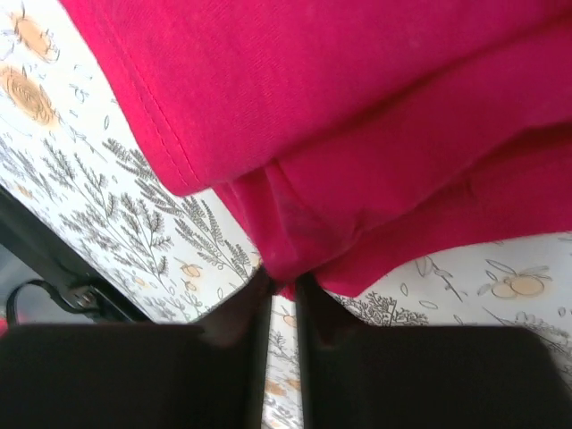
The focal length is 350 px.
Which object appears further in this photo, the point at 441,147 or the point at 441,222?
the point at 441,222

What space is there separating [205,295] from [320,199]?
0.16 metres

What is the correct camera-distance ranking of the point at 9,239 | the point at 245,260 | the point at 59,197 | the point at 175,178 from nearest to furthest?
the point at 175,178
the point at 245,260
the point at 59,197
the point at 9,239

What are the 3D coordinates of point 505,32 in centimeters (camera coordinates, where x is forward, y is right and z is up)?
(6.0, 3.8, 3.2)

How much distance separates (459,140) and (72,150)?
180 millimetres

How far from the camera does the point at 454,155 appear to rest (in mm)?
78

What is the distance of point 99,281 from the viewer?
29.4 centimetres

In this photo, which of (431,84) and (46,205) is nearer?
(431,84)

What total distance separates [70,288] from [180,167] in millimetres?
291

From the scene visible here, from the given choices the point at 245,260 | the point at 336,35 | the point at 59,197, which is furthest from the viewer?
the point at 59,197

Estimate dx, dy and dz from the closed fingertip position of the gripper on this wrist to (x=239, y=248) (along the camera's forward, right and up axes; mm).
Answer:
(26, -22, 4)

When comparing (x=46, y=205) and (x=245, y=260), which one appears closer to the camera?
(x=245, y=260)

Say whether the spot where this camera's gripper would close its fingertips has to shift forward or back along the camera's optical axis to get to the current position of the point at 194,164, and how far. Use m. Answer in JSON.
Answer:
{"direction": "back", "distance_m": 0.050}

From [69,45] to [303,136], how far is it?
0.11 metres

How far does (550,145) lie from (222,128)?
0.259ft

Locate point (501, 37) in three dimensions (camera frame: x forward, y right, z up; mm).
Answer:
(61, 38, 32)

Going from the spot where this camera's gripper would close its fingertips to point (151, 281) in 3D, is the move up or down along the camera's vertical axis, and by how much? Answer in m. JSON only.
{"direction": "down", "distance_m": 0.025}

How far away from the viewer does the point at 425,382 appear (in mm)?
30

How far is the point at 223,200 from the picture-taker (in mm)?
142

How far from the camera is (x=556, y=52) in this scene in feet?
0.20

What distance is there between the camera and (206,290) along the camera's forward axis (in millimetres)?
222

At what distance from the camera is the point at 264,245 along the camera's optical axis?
0.11 m

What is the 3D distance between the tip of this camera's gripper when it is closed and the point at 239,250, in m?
0.04

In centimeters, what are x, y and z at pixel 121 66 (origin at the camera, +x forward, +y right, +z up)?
(9.6, -4.5, 4.2)

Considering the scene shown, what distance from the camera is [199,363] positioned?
1.65 inches

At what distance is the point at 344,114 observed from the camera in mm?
76
